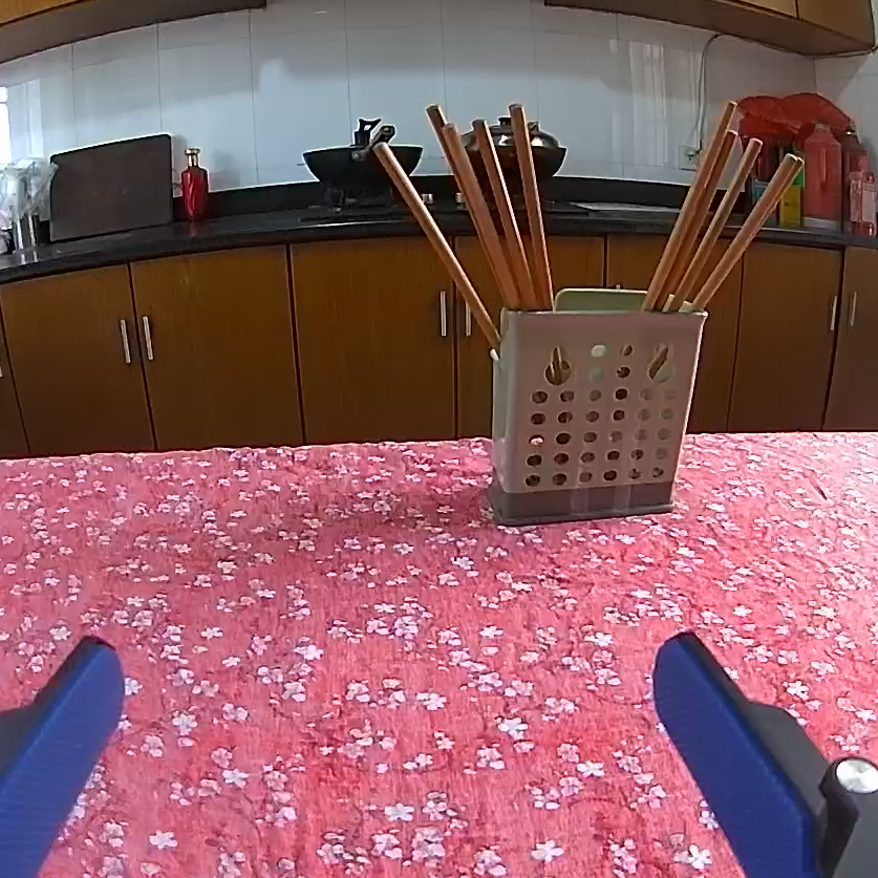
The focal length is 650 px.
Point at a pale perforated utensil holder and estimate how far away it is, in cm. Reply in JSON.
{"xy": [594, 384], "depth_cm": 38.0}
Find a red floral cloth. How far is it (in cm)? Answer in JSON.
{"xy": [390, 853], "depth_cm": 20.4}
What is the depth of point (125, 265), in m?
1.37
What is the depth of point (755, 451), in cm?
51.0
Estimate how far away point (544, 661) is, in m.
0.30
